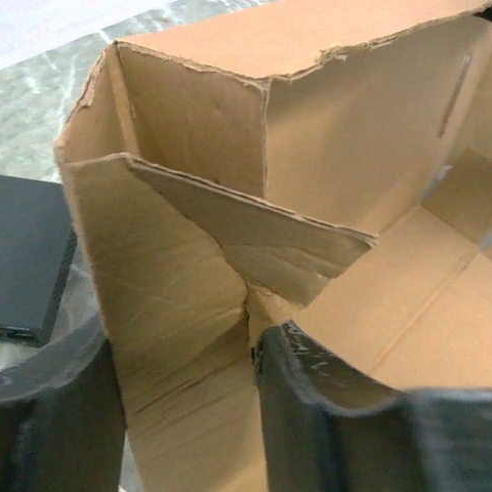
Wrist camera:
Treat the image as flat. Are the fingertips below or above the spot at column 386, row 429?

above

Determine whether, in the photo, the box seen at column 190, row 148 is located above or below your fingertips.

above

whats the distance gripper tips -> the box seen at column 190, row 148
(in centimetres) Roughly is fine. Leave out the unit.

6

